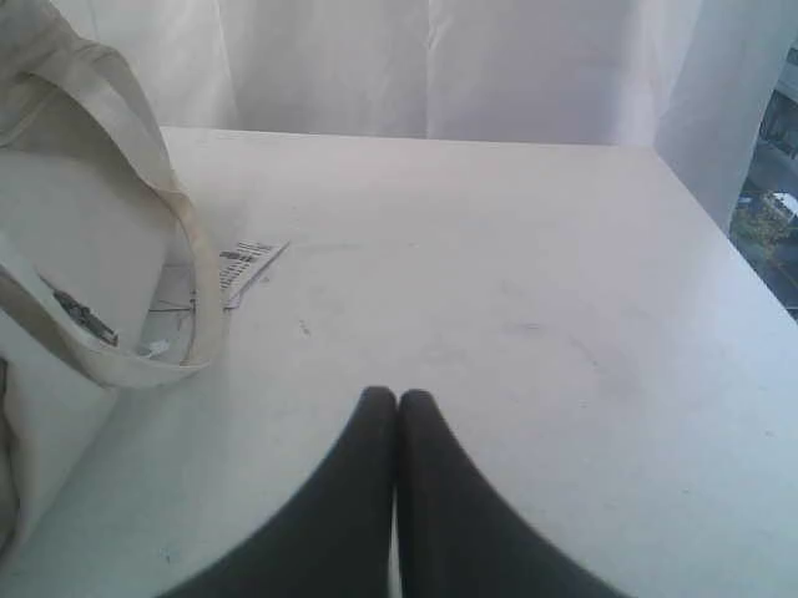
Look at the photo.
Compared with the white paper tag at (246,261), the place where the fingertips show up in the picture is lower.
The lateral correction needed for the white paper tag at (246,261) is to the left.
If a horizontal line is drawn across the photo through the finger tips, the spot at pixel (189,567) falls below it.
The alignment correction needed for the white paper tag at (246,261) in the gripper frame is 4.5 inches to the left and 3.6 inches down.
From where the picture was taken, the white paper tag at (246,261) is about 19.3 inches away.
